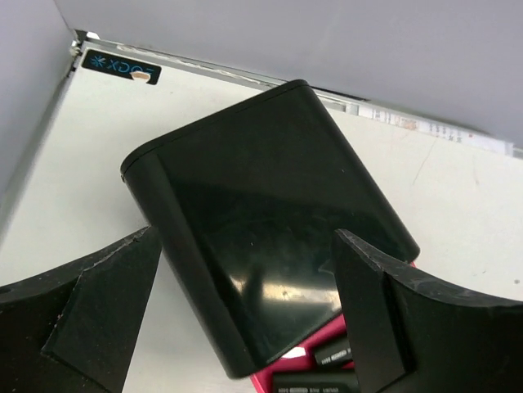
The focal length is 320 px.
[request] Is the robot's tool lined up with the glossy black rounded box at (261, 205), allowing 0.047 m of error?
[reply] No
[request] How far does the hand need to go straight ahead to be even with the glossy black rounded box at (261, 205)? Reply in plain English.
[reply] The forward distance from the fingertips along the gripper's axis to the glossy black rounded box at (261, 205) is 0.075 m.
